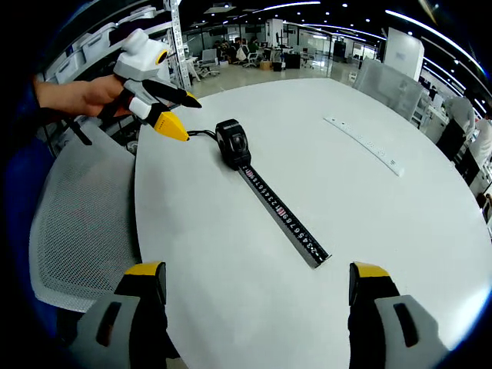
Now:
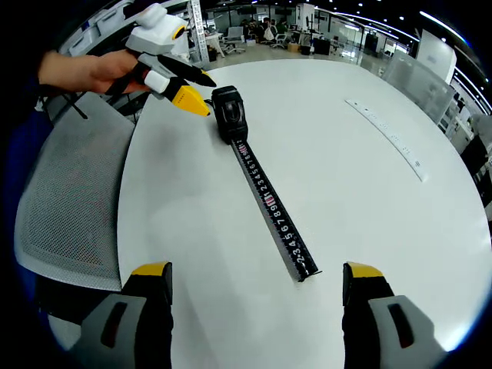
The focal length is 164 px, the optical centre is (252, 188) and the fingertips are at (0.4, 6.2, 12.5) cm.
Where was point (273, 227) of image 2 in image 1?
[288, 230]
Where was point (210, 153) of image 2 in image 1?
[221, 179]
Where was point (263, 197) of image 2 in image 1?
[275, 209]
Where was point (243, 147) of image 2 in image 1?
[249, 171]
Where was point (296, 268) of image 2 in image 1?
[312, 257]
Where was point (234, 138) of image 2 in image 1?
[240, 165]
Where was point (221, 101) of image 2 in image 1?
[228, 133]
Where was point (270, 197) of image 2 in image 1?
[280, 209]
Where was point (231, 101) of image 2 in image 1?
[237, 133]
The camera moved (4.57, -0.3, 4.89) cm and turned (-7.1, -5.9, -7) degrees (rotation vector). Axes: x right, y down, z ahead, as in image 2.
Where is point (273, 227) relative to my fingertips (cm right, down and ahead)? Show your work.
Same point in image 1: (288, 230)
Lens distortion: small
With the camera's turn undone = (288, 230) rotated by (7.1, 5.9, 7) degrees = (301, 215)
Shift in x = 301 - 273 = 28 px
Pixels from centre = 301 - 252 = 49 px
Depth = (focal length * move right - pixels from centre * move ahead) / shift = (164 * 4.57 - 49 * 4.89) / 28 = (749.48 - 239.61) / 28 = 509.87 / 28 = 18.2 cm
Right of the camera = (x - centre x) * depth / focal length = (273 - 252) * 18.2 / 164 = 2.3 cm
Down from the camera = (y - centre y) * depth / focal length = (227 - 188) * 18.2 / 164 = 4.3 cm
From the fingertips = (right, down, depth) - fingertips = (2.3, 4.3, 18.2) - (0.4, 6.2, 12.5) = (1.9, -1.9, 5.7) cm
Between the fingers? no
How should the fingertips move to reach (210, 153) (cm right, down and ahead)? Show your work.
Same point in image 1: (221, 179)
Lens distortion: small
With the camera's turn undone = (221, 179) rotated by (7.1, 5.9, 7) degrees = (240, 156)
Shift in x = 240 - 210 = 30 px
Pixels from centre = 240 - 252 = -12 px
Depth = (focal length * move right - pixels from centre * move ahead) / shift = (164 * 4.57 - (-12) * 4.89) / 30 = (749.48 - (-58.68)) / 30 = 808.16 / 30 = 26.9 cm
Right of the camera ~ -7.2 cm
Down from the camera ~ -6.0 cm
From the fingertips = (right, down, depth) - fingertips = (-7.2, -6.0, 26.9) - (0.4, 6.2, 12.5) = (-7.6, -12.2, 14.4) cm
Between the fingers? no
